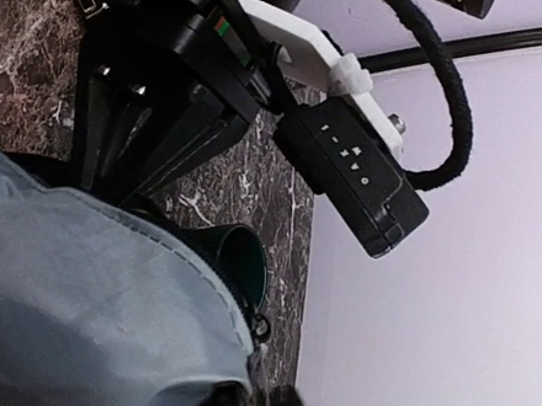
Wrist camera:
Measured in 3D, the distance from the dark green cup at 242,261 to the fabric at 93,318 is 0.32 m.
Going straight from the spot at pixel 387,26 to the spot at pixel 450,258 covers 0.51 m.
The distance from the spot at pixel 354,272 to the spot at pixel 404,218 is 0.63 m.
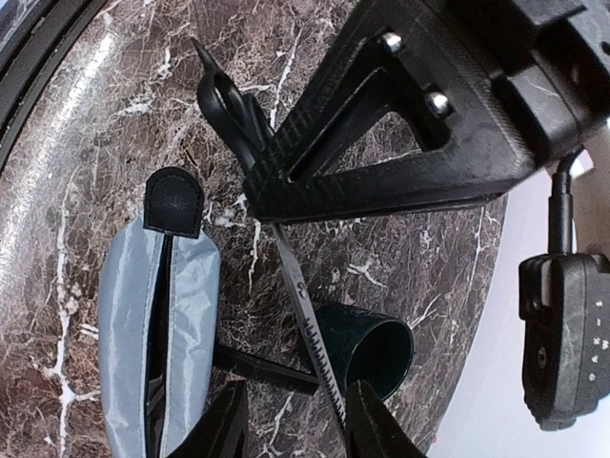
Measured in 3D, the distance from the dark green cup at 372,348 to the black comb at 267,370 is 0.11 m.
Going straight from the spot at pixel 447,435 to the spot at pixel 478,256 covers 0.35 m.
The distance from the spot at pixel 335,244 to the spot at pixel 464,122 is 0.28 m.
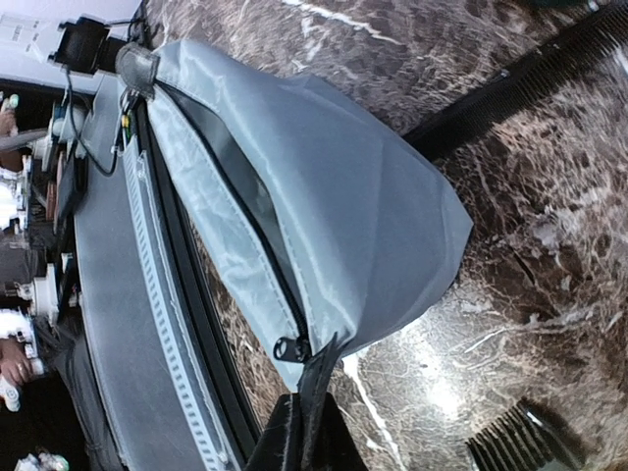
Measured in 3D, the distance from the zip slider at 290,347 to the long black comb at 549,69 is 0.17 m.
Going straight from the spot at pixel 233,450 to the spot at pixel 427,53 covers 0.35 m.
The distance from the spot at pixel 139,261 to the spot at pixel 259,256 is 0.34 m.
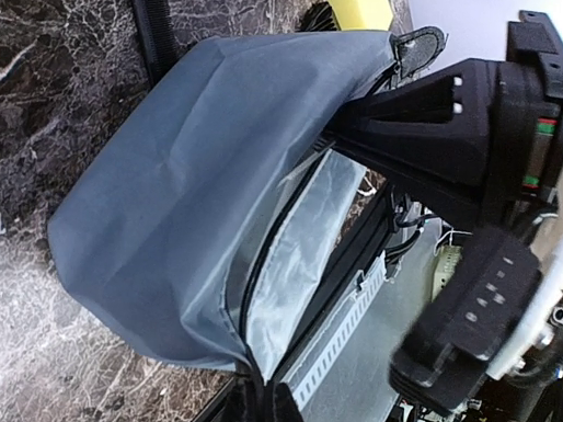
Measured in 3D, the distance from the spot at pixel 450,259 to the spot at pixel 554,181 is 0.70 m.
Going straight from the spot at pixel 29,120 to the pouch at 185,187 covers 0.08 m.
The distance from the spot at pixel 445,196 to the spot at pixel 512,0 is 0.58 m.
